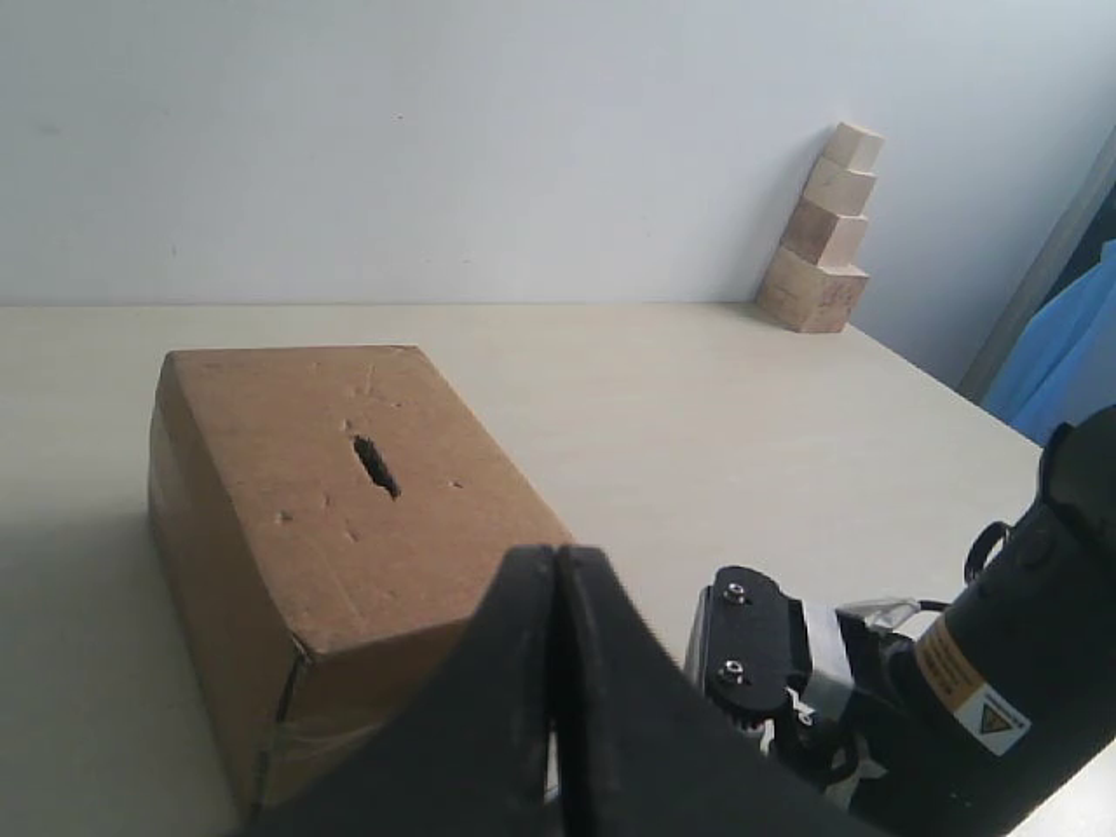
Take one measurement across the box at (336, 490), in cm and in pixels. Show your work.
Actual size ≈ 16.2 cm
Opposite edges: (181, 617), (454, 394)
Apparent size = sqrt((454 - 181)^2 + (617 - 394)^2) = 353 px
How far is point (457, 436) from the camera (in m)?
0.42
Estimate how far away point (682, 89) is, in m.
0.81
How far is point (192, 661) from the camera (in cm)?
38.9
